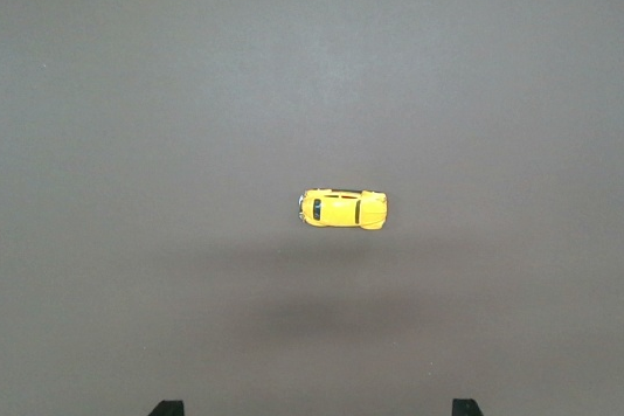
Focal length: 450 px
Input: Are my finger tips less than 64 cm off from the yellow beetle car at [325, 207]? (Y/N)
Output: Y
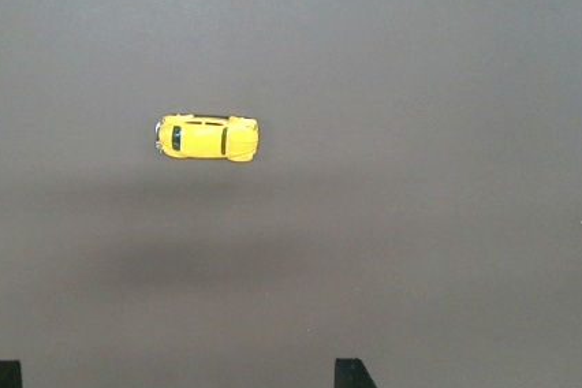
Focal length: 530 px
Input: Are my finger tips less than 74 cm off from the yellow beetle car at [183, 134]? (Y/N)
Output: Y
